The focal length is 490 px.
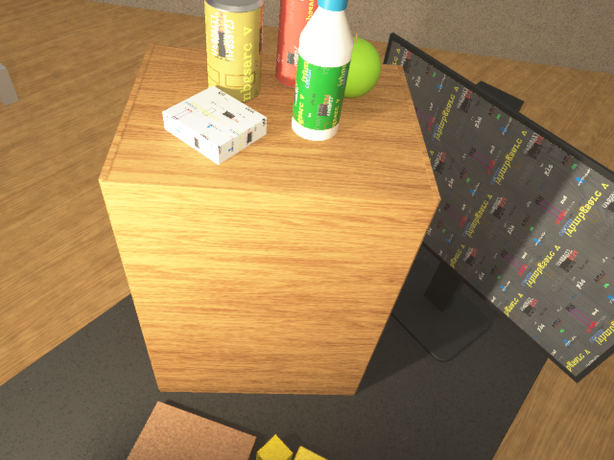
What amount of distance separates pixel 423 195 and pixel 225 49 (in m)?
0.277

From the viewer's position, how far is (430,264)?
115.4cm

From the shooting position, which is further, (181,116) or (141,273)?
(141,273)

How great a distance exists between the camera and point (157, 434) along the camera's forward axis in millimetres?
813

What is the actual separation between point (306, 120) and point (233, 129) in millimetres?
85

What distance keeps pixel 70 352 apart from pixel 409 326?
2.179ft

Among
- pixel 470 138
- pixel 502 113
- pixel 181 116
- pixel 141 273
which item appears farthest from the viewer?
pixel 470 138

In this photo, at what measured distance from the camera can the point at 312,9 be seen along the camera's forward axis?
568 mm

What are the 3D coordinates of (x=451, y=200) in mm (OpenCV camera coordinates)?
(260, -53, 883)

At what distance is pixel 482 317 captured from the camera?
1.057 m

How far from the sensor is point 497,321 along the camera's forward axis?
106.6 centimetres

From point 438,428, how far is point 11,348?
155.4 cm

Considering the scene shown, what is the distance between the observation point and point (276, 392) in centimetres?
90.3

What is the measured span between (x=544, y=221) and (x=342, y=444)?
503mm

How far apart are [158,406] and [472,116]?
2.328 ft

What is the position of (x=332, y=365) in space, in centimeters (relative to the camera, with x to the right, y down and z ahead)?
(4.3, 22.9, 82.6)

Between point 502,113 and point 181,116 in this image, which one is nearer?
point 181,116

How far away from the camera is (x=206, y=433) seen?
2.698 feet

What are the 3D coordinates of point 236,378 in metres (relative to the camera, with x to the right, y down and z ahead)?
(-0.123, 0.258, 0.853)

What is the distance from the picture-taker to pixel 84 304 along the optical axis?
74.83 inches

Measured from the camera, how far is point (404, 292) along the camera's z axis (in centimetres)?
107.8

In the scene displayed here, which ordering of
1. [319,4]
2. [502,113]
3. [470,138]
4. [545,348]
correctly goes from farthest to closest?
1. [545,348]
2. [470,138]
3. [502,113]
4. [319,4]
